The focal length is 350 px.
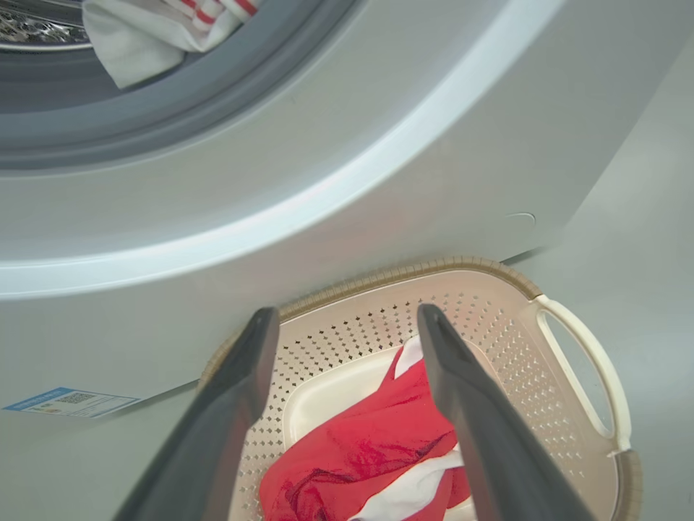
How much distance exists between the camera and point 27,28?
0.144 meters

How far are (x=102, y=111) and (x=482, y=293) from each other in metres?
0.259

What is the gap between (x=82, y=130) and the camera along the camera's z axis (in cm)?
17.6

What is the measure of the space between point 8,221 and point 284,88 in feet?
0.601

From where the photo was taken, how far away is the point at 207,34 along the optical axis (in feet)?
0.549

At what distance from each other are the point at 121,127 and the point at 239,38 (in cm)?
7.5

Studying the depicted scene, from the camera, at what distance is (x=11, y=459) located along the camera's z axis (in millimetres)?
315

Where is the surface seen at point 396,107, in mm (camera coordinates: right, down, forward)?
(29, -88, 208)

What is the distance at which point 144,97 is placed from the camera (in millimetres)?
180

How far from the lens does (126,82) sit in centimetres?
17.3

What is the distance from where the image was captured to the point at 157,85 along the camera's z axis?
0.585ft

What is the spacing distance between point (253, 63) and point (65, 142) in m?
0.103

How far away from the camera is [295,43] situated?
17.9cm

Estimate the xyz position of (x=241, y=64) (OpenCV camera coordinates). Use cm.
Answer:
(-5.3, -10.0, 18.2)

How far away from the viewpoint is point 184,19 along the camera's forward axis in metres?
0.160

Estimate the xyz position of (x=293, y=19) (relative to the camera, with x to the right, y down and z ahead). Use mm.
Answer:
(-25, -115, 171)

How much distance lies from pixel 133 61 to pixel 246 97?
0.054 metres
